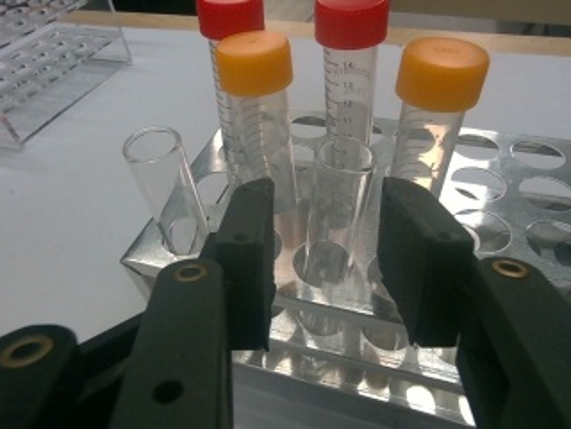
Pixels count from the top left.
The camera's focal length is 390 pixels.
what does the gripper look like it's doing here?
lining up to grasp a glass tube
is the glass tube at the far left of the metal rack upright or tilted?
tilted, leaning left
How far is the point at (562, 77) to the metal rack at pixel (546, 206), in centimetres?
27.8 cm.
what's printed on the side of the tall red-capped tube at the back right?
graduation lines with numbers
